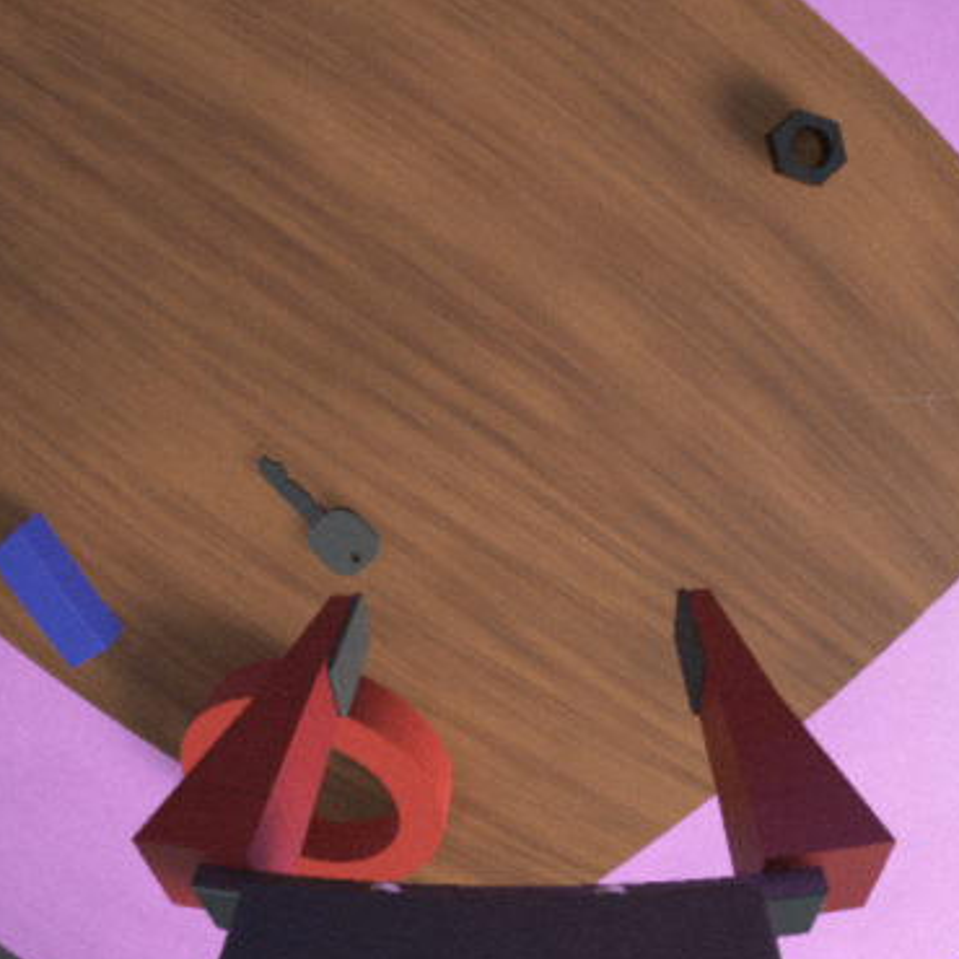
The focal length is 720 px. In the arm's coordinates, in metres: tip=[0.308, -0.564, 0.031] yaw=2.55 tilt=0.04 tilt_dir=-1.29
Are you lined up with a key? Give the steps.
Key: pixel (327, 527)
Going straight down, the gripper lands at: (530, 526)
Gap right in the image ≈ -0.066 m
Gap up in the image ≈ 0.001 m
Image right, in the arm's axes = (cos(yaw), sin(yaw)) = (cos(2.55), sin(2.55)) = (-0.830, 0.558)
Image up, in the arm's axes = (-sin(yaw), cos(yaw)) = (-0.558, -0.830)
Move = gap right · image right + gap up · image up = -0.066 · (-0.830, 0.558) + 0.001 · (-0.558, -0.830) = (0.054, -0.038) m
New position = tip + move = (0.308, -0.564) + (0.054, -0.038) = (0.362, -0.602) m
Distance to move = √(0.054² + (-0.038)²) = 0.066 m
Lined up (within 0.02 m)? 0.066 ≥ 0.02, so no
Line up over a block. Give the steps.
Block: pixel (55, 592)
Going straight down, the gripper lands at: (530, 526)
Gap right in the image ≈ -0.182 m
Gap up in the image ≈ -0.018 m
Image right, in the arm's axes = (cos(yaw), sin(yaw)) = (cos(2.55), sin(2.55)) = (-0.830, 0.558)
Image up, in the arm's axes = (-sin(yaw), cos(yaw)) = (-0.558, -0.830)
Move = gap right · image right + gap up · image up = -0.182 · (-0.830, 0.558) + (-0.018) · (-0.558, -0.830) = (0.161, -0.087) m
New position = tip + move = (0.308, -0.564) + (0.161, -0.087) = (0.469, -0.651) m
Distance to move = √(0.161² + (-0.087)²) = 0.183 m
Lined up before moving (within 0.02 m)? 0.183 ≥ 0.02, so no
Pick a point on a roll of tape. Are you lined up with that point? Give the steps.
Roll of tape: pixel (379, 745)
Going straight down, the gripper lands at: (530, 526)
Gap right in the image ≈ -0.054 m
Gap up in the image ≈ -0.074 m
Image right, in the arm's axes = (cos(yaw), sin(yaw)) = (cos(2.55), sin(2.55)) = (-0.830, 0.558)
Image up, in the arm's axes = (-sin(yaw), cos(yaw)) = (-0.558, -0.830)
Move = gap right · image right + gap up · image up = -0.054 · (-0.830, 0.558) + (-0.074) · (-0.558, -0.830) = (0.086, 0.031) m
New position = tip + move = (0.308, -0.564) + (0.086, 0.031) = (0.394, -0.533) m
Distance to move = √(0.086² + 0.031²) = 0.091 m
Lined up (within 0.02 m)? 0.091 ≥ 0.02, so no
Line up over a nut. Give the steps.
Nut: pixel (825, 143)
Going straight down, the gripper lands at: (530, 526)
Gap right in the image ≈ 0.085 m
Gap up in the image ≈ 0.120 m
Image right, in the arm's axes = (cos(yaw), sin(yaw)) = (cos(2.55), sin(2.55)) = (-0.830, 0.558)
Image up, in the arm's axes = (-sin(yaw), cos(yaw)) = (-0.558, -0.830)
Move = gap right · image right + gap up · image up = 0.085 · (-0.830, 0.558) + 0.120 · (-0.558, -0.830) = (-0.138, -0.052) m
New position = tip + move = (0.308, -0.564) + (-0.138, -0.052) = (0.170, -0.616) m
Distance to move = √((-0.138)² + (-0.052)²) = 0.147 m
Lined up before moving (within 0.02 m)? 0.147 ≥ 0.02, so no
